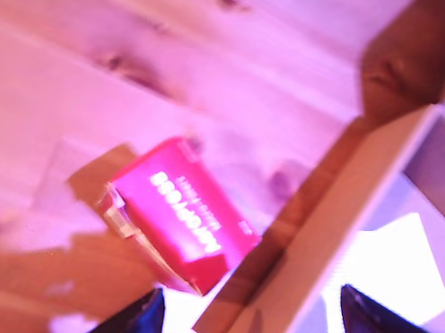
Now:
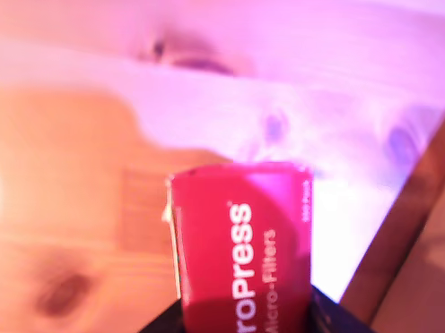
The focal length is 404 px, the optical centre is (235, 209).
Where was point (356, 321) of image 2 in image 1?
on the gripper
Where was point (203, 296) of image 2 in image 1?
moved
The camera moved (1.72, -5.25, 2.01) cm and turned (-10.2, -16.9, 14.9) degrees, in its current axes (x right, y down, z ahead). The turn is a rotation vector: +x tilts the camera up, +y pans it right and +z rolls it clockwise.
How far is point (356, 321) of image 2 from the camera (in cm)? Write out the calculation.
Same point in image 1: it moves with the camera, so can't triangulate
Depth ≈ 10.0 cm
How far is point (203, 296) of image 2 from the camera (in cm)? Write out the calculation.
Same point in image 1: it moved, so can't triangulate
Depth ≈ 9.7 cm
